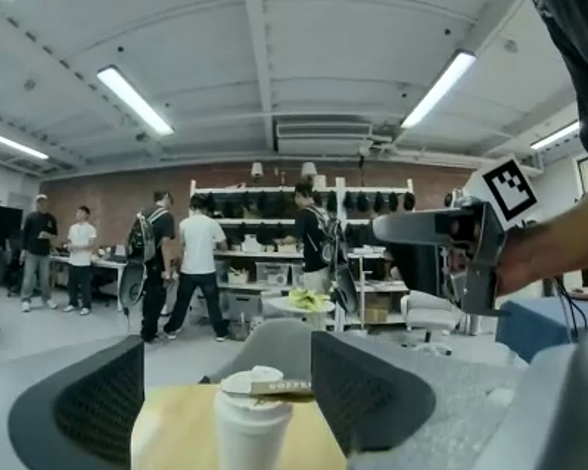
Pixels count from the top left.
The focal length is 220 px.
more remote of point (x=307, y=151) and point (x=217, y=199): point (x=307, y=151)
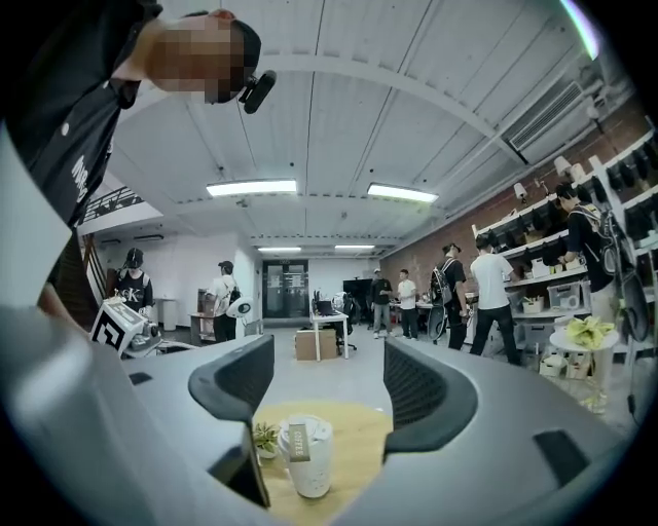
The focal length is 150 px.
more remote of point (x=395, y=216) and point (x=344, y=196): point (x=395, y=216)
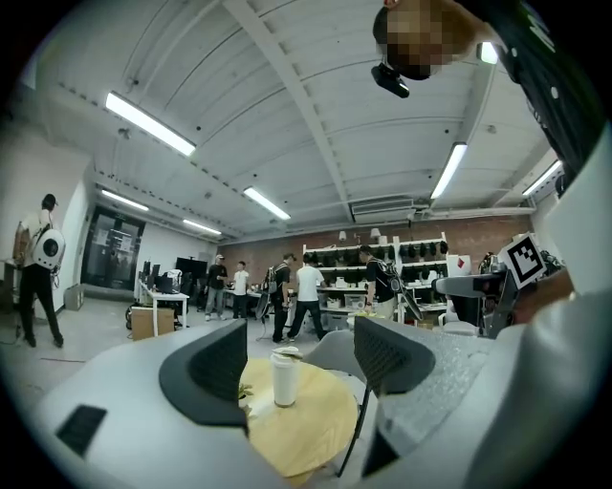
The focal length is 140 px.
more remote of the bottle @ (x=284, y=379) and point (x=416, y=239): point (x=416, y=239)
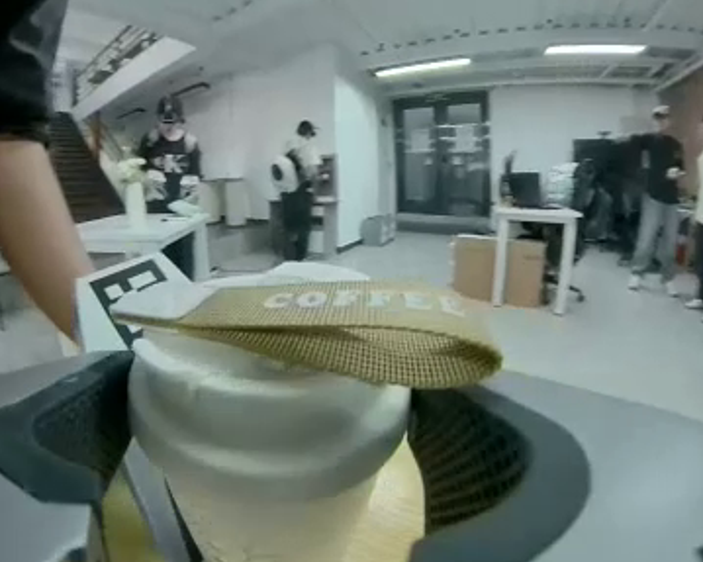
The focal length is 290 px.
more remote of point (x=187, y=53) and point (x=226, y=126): point (x=226, y=126)
